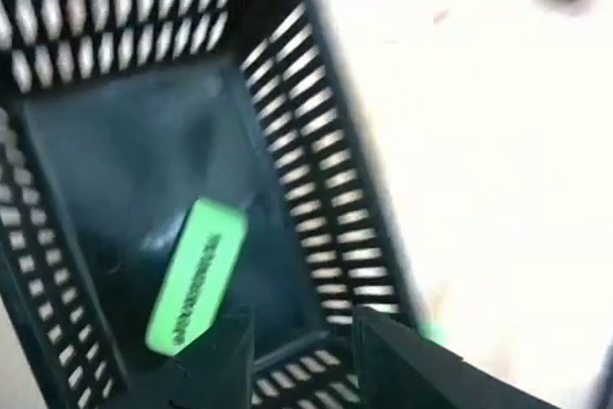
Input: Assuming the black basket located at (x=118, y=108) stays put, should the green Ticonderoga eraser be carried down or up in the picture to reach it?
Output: up
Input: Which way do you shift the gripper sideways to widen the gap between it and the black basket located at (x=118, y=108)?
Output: right
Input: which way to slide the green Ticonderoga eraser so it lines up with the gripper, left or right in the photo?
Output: right
